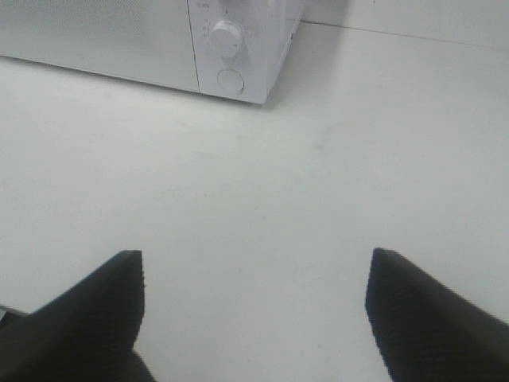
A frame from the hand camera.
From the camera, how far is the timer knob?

around 437 mm

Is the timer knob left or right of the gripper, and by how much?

left by 22 mm

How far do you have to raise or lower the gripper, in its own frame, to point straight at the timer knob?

up by 59 mm

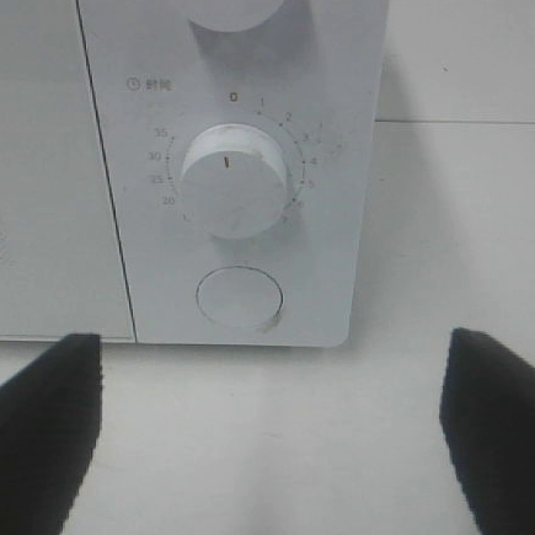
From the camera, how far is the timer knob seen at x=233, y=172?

around 198 mm

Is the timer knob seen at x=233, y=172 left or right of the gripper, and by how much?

left by 11 mm

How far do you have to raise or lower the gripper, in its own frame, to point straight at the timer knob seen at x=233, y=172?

up by 15 mm

